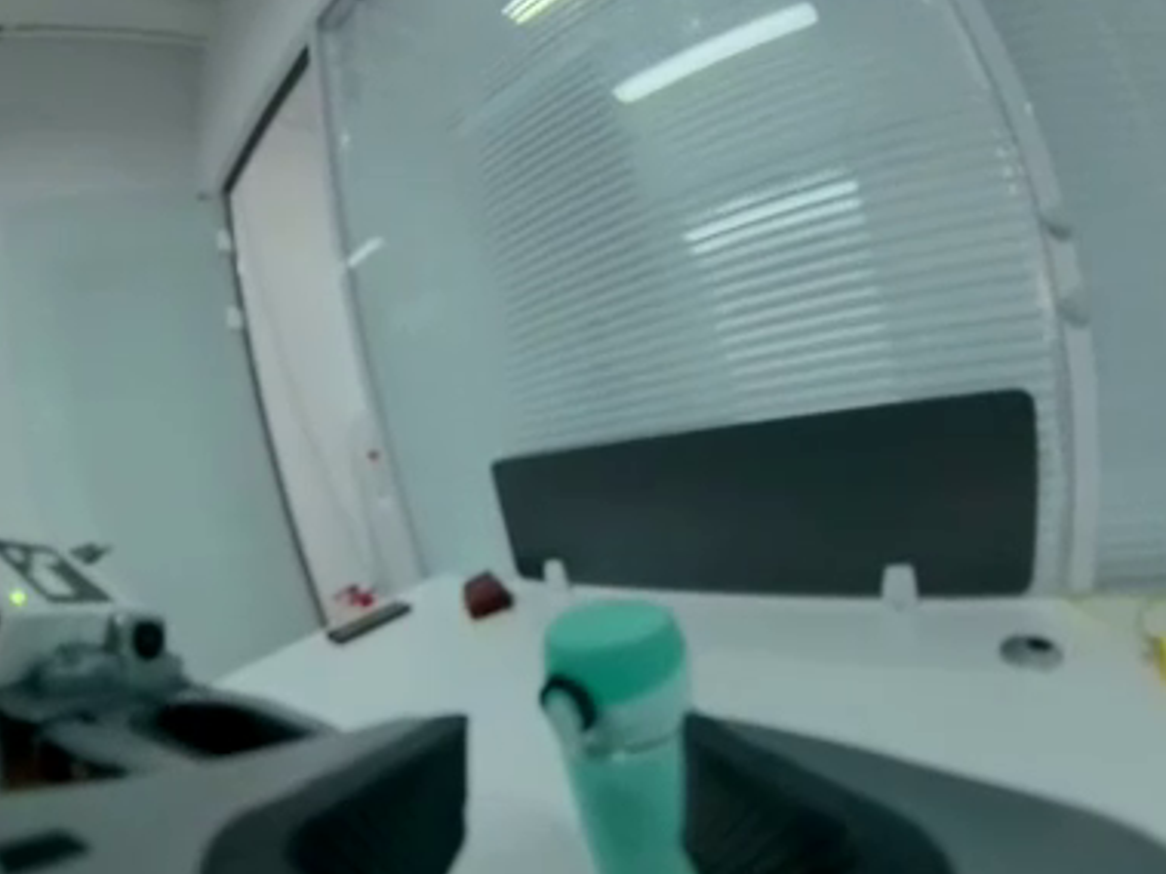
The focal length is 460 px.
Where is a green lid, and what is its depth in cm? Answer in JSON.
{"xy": [607, 647], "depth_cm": 16.0}
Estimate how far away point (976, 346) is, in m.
0.400
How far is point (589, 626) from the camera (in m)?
0.180
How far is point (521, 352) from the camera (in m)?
0.789
